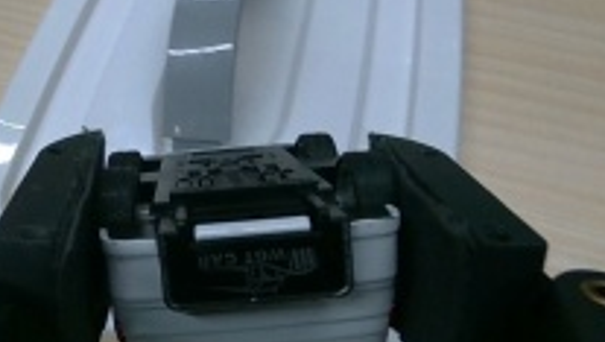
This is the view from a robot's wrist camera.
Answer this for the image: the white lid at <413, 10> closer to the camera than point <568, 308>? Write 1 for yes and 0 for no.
0
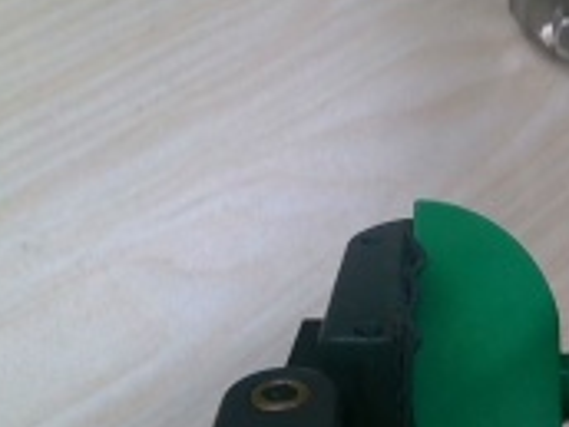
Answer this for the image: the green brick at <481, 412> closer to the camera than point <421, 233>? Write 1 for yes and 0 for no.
1
